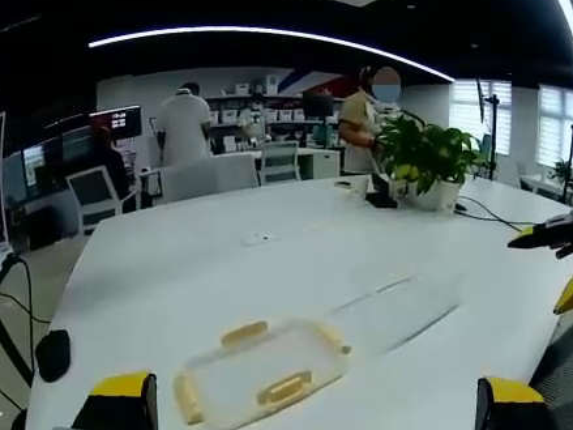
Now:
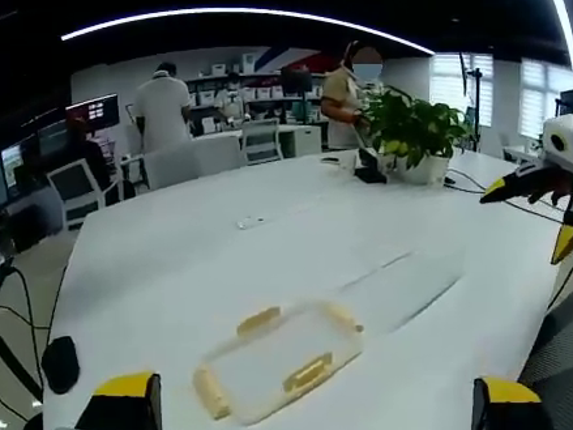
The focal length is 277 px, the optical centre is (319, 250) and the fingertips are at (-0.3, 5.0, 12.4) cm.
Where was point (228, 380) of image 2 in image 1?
[205, 388]
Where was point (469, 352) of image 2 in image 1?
[464, 379]
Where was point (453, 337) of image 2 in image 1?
[446, 365]
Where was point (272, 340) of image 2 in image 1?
[258, 354]
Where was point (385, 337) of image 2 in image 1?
[374, 360]
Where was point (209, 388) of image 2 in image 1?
[186, 394]
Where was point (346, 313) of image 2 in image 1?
[335, 334]
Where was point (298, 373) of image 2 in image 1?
[273, 387]
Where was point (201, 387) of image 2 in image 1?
[179, 392]
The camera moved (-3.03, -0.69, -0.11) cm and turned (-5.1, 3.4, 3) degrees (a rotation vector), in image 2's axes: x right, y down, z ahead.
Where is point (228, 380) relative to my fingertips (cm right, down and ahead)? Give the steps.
Same point in image 1: (205, 388)
Lens distortion: too large to triangulate
Depth ≈ 26.6 cm
Right of the camera ≈ -9.9 cm
Down from the camera ≈ 14.1 cm
From the fingertips = (right, down, depth) - fingertips = (-9.9, 14.1, 26.6) - (-0.3, 5.0, 12.4) = (-9.6, 9.1, 14.2) cm
Between the fingers? no
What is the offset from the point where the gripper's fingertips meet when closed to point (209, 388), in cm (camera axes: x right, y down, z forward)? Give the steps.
Same point in image 1: (186, 394)
Lens distortion: too large to triangulate
Depth ≈ 24.4 cm
Right of the camera ≈ -11.3 cm
Down from the camera ≈ 14.2 cm
From the fingertips = (right, down, depth) - fingertips = (-11.3, 14.2, 24.4) - (-0.3, 5.0, 12.4) = (-11.0, 9.2, 12.0) cm
Between the fingers? no
